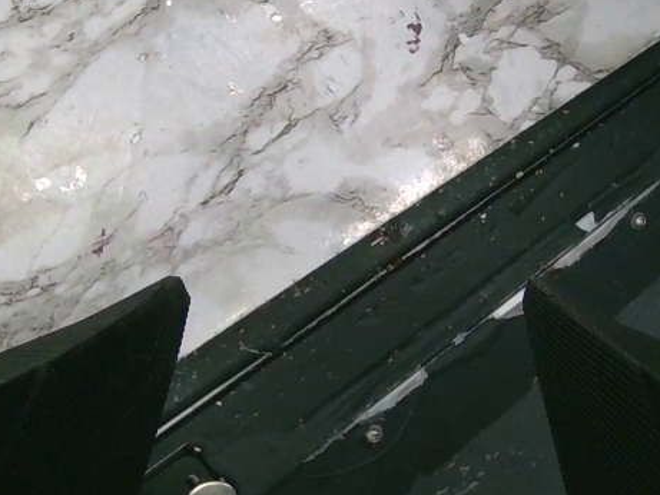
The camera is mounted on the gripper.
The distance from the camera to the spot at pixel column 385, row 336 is 35.2 centimetres.
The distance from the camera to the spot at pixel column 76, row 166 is 30.2 centimetres.
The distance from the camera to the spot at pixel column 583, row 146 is 37.8 centimetres.
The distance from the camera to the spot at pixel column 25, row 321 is 30.3 centimetres.
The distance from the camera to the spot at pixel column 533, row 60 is 36.1 centimetres.
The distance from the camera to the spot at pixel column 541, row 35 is 36.1 centimetres.
